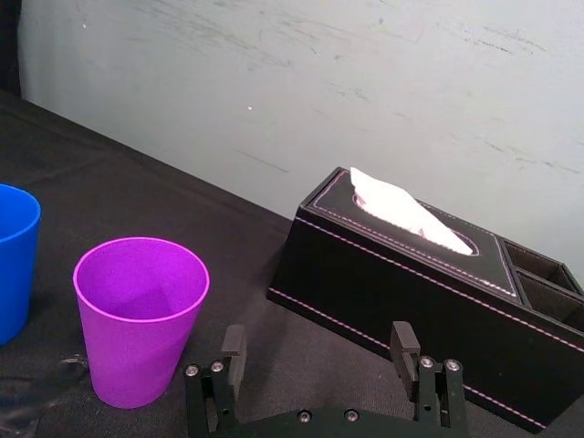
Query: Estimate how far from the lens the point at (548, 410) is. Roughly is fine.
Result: 26 cm
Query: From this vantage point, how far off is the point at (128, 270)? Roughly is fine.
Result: 21 cm
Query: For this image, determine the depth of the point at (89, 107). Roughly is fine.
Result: 81 cm
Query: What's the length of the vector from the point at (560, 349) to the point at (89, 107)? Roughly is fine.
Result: 93 cm
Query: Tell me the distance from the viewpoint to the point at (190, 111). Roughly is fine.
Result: 73 cm
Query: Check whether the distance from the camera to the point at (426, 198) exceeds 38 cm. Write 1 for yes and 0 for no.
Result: 1
